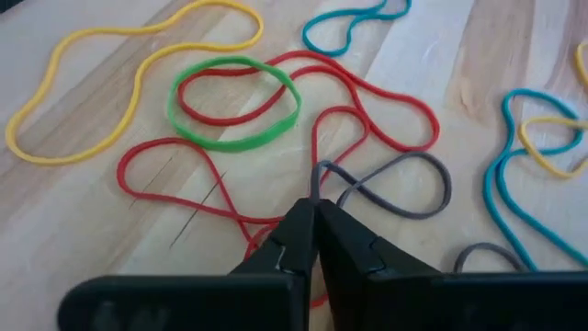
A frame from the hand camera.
Operator: Say which is more distant from the camera: the point at (x=383, y=131) or the point at (x=526, y=33).
Robot: The point at (x=526, y=33)
Operator: Need depth of the point at (x=469, y=90) from the camera. I need it in centimetres.
Robot: 16.8 centimetres
Operator: What's the length of the vector from the point at (x=572, y=38) to the point at (x=526, y=33) in centimetres?
Robot: 3.3 centimetres
Operator: Where along the depth axis is the point at (x=402, y=53), counting from the camera in centimetres?
Robot: 17.7 centimetres
Operator: How far does the camera sit from the point at (x=348, y=99) in centimetres?
Robot: 15.5 centimetres
Operator: what depth is the point at (x=494, y=148) at
I need it in centimetres.
Robot: 15.1 centimetres
Operator: Camera-to-point at (x=572, y=38) range in centimetres?
Robot: 20.3 centimetres
